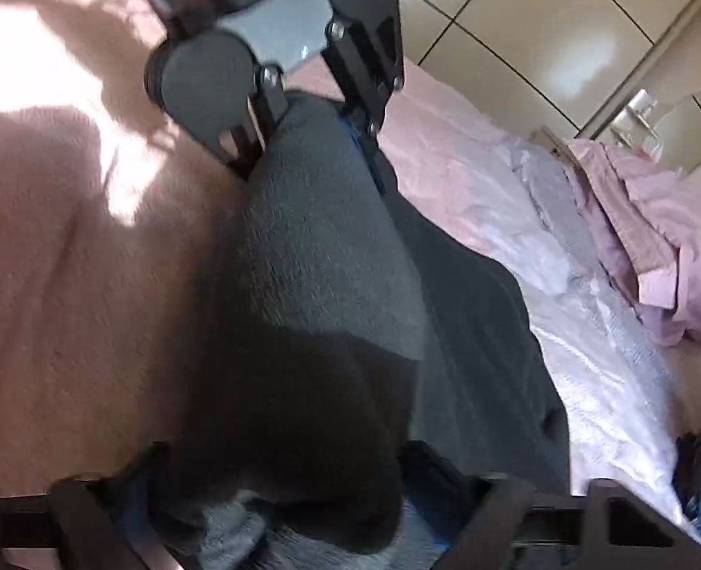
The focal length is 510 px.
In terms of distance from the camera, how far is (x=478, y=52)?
2.12 meters

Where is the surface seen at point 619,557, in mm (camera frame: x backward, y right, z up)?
(-61, 41, -39)

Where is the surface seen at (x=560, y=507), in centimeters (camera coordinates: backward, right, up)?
(-8.1, 3.9, -3.9)

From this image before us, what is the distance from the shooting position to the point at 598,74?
2.16 meters

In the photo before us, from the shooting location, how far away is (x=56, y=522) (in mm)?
68

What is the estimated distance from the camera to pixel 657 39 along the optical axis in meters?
2.06

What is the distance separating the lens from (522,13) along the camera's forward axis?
6.665 ft

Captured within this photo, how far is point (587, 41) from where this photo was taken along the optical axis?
2.09 metres

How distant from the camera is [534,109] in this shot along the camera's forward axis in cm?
225.5

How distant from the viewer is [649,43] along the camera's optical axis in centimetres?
206.6

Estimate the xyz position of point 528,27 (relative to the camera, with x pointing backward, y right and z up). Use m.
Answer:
(-2.064, 0.837, 1.190)

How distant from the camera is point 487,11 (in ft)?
6.65
